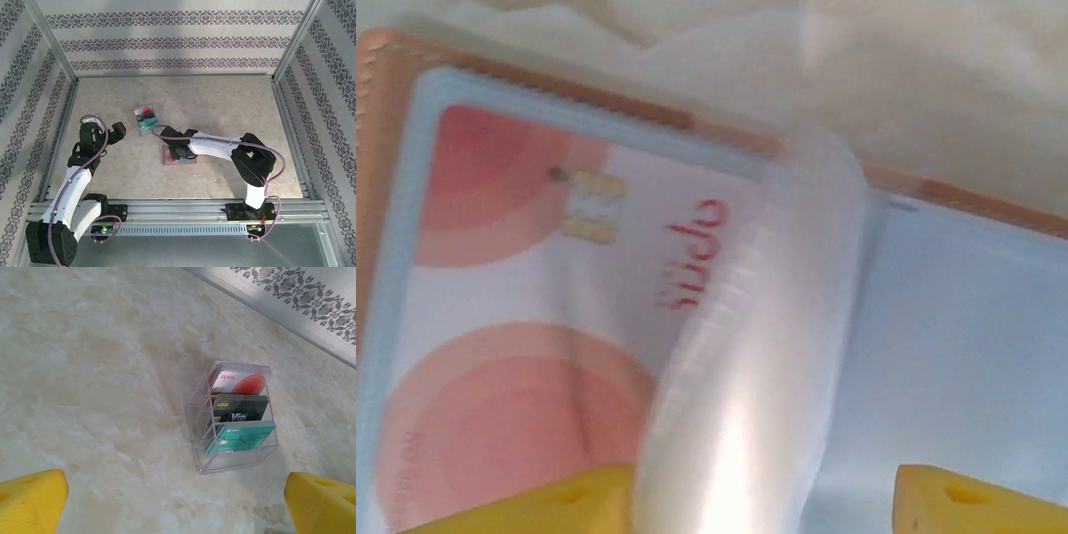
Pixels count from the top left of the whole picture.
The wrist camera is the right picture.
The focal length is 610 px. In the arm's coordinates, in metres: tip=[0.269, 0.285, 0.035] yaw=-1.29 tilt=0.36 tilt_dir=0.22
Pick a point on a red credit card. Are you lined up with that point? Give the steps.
Red credit card: at (503, 353)
Going straight down, the gripper lands at: (767, 476)
Gap right in the image ≈ -0.045 m
Gap up in the image ≈ 0.019 m
Image right, in the arm's axes = (cos(yaw), sin(yaw)) = (cos(-1.29), sin(-1.29)) = (0.277, -0.961)
Image up, in the arm's axes = (-sin(yaw), cos(yaw)) = (0.961, 0.277)
Move = gap right × image right + gap up × image up = -0.045 × (0.277, -0.961) + 0.019 × (0.961, 0.277) = (0.006, 0.049) m
Target = tip + move = (0.269, 0.285) + (0.006, 0.049) = (0.275, 0.334) m
Distance to move = √(0.006² + 0.049²) = 0.049 m
Lined up (within 0.02 m)? 0.049 ≥ 0.02, so no
